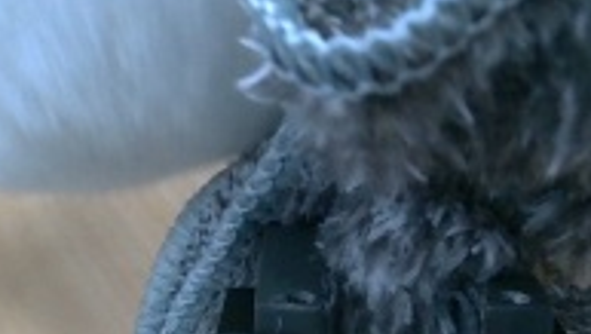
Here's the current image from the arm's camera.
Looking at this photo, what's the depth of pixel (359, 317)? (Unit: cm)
7.9 cm.

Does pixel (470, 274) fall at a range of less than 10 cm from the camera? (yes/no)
Yes.

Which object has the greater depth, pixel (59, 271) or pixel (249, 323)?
Pixel (59, 271).

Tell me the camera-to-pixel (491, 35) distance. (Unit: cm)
6.7 cm.

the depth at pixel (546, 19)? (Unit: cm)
6.7 cm.

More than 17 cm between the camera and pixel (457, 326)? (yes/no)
No.

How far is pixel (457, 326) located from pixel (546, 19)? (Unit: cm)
3.6 cm.

